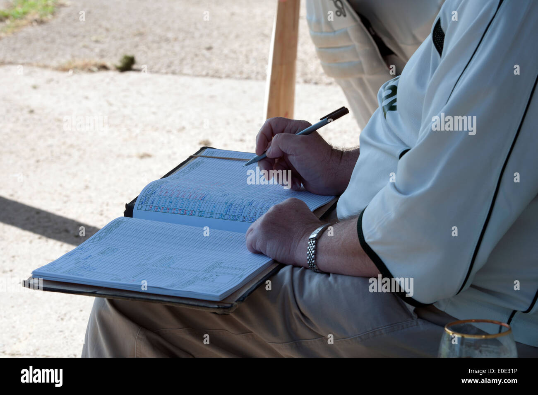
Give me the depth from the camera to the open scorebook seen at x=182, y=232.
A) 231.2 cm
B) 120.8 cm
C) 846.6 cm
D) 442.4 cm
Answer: B
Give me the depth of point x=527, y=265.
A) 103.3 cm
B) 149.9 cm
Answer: A
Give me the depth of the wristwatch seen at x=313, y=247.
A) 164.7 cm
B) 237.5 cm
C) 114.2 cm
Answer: C
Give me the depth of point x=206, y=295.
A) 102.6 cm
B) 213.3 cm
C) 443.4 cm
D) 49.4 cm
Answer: A
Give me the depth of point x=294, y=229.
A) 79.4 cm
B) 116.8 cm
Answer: B
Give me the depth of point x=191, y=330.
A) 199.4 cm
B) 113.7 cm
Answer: B
